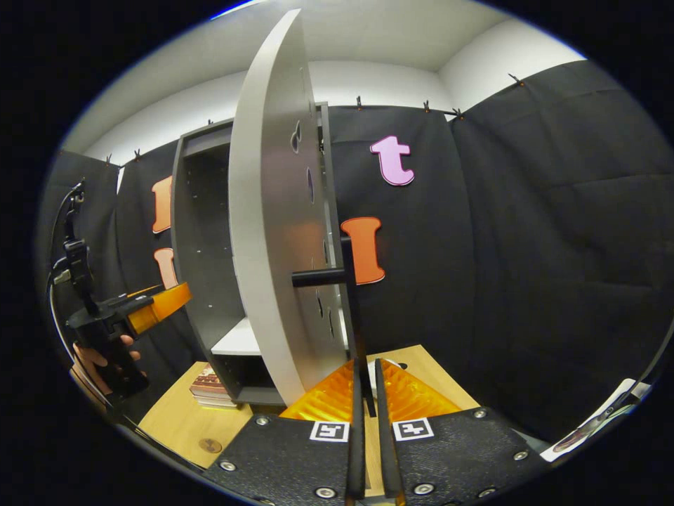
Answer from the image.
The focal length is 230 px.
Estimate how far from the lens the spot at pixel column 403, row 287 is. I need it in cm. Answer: 88.3 cm
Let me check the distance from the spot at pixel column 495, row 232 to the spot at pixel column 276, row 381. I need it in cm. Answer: 103.0 cm
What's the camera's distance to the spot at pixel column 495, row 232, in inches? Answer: 32.1 in
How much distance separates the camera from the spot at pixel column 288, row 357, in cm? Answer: 11.2 cm
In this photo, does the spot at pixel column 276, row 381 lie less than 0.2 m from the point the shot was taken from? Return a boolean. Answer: True
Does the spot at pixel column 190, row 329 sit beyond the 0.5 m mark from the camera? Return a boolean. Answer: True
